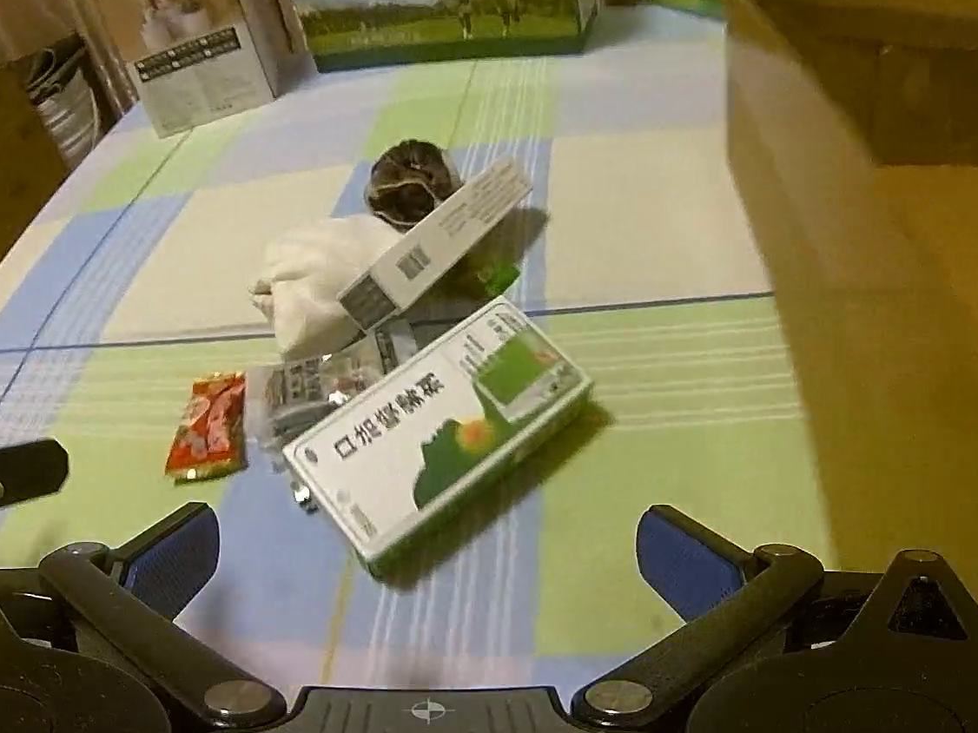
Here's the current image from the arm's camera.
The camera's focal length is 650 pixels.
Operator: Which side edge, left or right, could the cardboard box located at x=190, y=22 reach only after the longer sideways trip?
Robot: Right
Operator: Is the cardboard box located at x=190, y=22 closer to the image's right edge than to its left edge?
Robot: No
